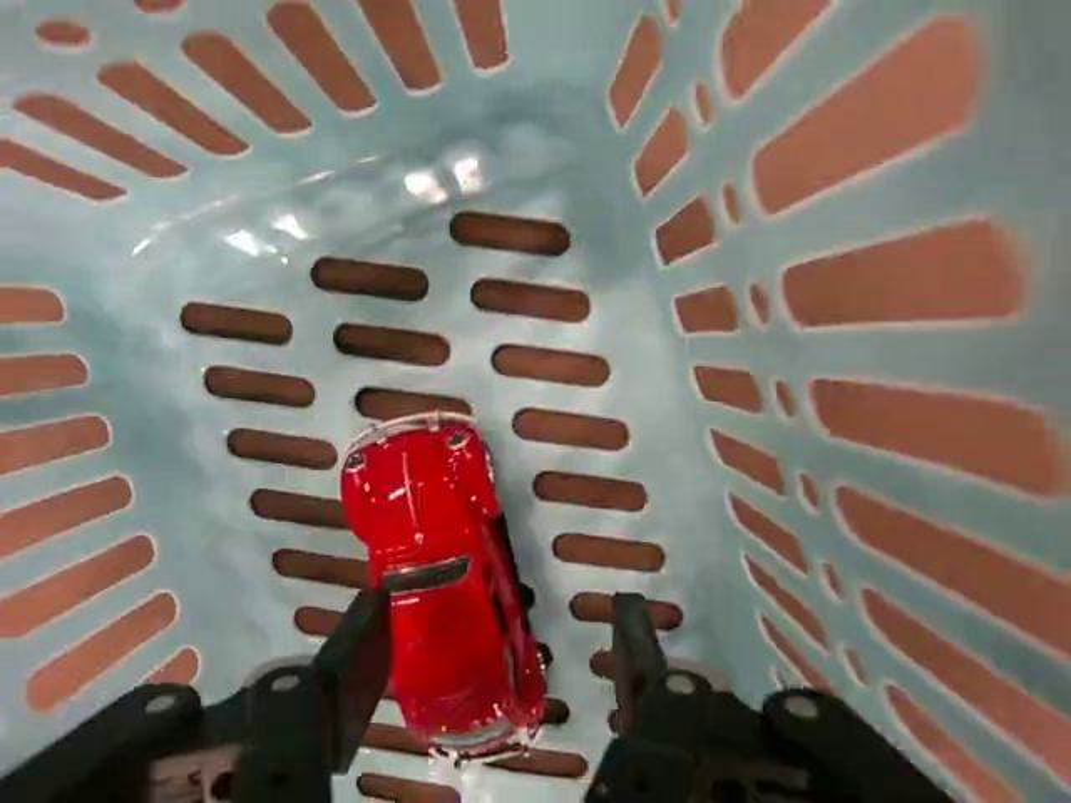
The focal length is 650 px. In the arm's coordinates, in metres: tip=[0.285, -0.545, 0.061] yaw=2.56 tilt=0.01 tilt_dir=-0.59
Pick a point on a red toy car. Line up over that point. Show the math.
Red toy car: at (439, 588)
Going straight down, the gripper lands at: (513, 564)
Offset right in the image ≈ -0.019 m
Offset up in the image ≈ -0.002 m
Image right, in the arm's axes = (cos(yaw), sin(yaw)) = (cos(2.56), sin(2.56)) = (-0.836, 0.549)
Image up, in the arm's axes = (-sin(yaw), cos(yaw)) = (-0.549, -0.836)
Move = offset right · image right + offset up · image up = -0.019 · (-0.836, 0.549) + (-0.002) · (-0.549, -0.836) = (0.017, -0.009) m
Target = tip + move = (0.285, -0.545) + (0.017, -0.009) = (0.302, -0.554) m
Length of the move = √(0.017² + (-0.009)²) = 0.019 m
Lined up to begin with (within 0.02 m)? 0.019 < 0.02, so yes
